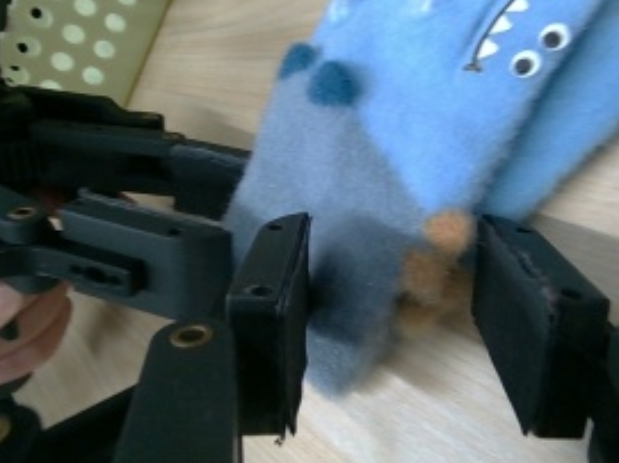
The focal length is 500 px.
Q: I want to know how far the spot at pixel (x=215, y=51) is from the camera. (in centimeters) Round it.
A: approximately 23 cm
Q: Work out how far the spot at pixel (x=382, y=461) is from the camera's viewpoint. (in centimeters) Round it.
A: approximately 12 cm
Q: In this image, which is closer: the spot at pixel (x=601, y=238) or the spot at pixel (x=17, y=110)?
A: the spot at pixel (x=601, y=238)
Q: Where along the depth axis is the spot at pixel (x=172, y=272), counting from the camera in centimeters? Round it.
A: approximately 11 cm
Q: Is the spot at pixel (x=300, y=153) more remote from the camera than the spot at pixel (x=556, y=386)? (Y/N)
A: Y
